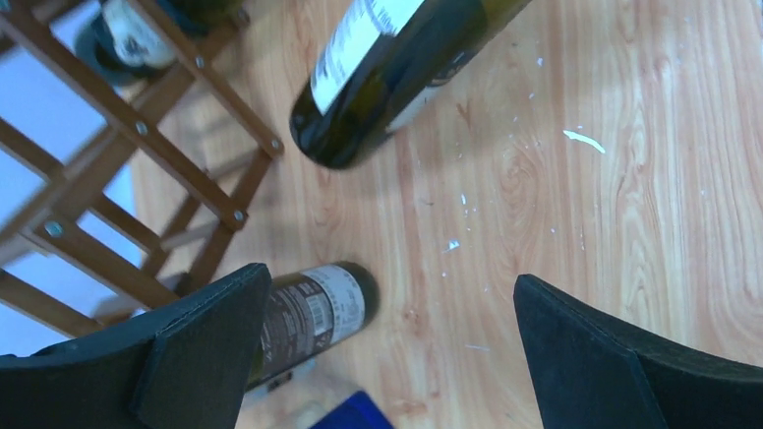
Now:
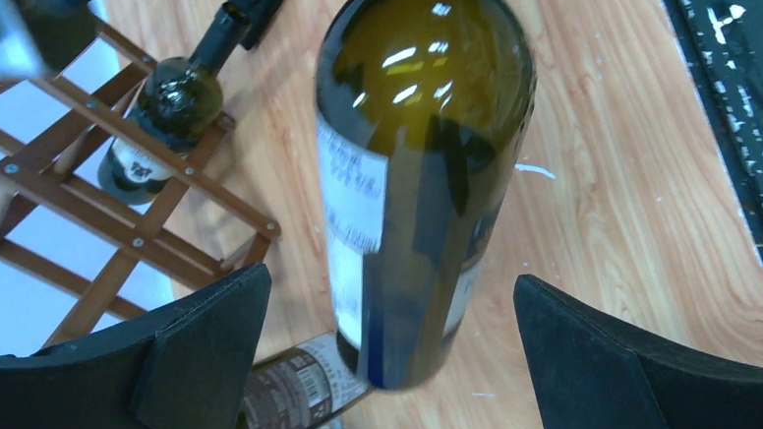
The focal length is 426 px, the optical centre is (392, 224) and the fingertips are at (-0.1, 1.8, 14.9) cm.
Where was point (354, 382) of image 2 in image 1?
[353, 318]
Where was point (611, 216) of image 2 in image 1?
[650, 200]
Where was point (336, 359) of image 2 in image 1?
[341, 292]
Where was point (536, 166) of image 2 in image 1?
[588, 137]
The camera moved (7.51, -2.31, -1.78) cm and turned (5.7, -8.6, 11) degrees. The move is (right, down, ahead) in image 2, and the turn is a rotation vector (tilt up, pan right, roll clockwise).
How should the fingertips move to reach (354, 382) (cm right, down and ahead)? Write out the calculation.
Same point in image 1: (353, 318)
Lens distortion: small
With the camera's turn undone = (353, 318) rotated by (-5.7, 8.6, -11) degrees = (440, 363)
Shift in x = 440 - 354 = 86 px
Pixels from centre = 440 - 392 = 48 px
Depth = (focal length × move right - pixels from centre × move ahead) / shift = (426 × 7.51 - 48 × (-1.78)) / 86 = (3199.26 - (-85.44)) / 86 = 3284.7 / 86 = 38.2 cm
Right of the camera = (x - centre x) × depth / focal length = (354 - 392) × 38.2 / 426 = -3.4 cm
Down from the camera = (y - centre y) × depth / focal length = (382 - 224) × 38.2 / 426 = 14.2 cm
Offset = (right, down, depth) - fingertips = (-3.4, 14.2, 38.2) - (-0.1, 1.8, 14.9) = (-3.3, 12.4, 23.3) cm
Between the fingers? no
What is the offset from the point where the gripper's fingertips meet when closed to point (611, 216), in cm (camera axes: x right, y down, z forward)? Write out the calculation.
Same point in image 1: (650, 200)
Lens distortion: small
With the camera's turn undone = (650, 200) rotated by (-5.7, 8.6, -11) degrees = (738, 181)
Shift in x = 738 - 611 = 127 px
Pixels from centre = 738 - 392 = 346 px
Depth = (focal length × move right - pixels from centre × move ahead) / shift = (426 × 7.51 - 346 × (-1.78)) / 127 = (3199.26 - (-615.88)) / 127 = 3815.14 / 127 = 30.0 cm
Right of the camera = (x - centre x) × depth / focal length = (611 - 392) × 30.0 / 426 = 15.4 cm
Down from the camera = (y - centre y) × depth / focal length = (216 - 224) × 30.0 / 426 = -0.6 cm
Offset = (right, down, depth) - fingertips = (15.4, -0.6, 30.0) - (-0.1, 1.8, 14.9) = (15.5, -2.4, 15.1) cm
Between the fingers? no
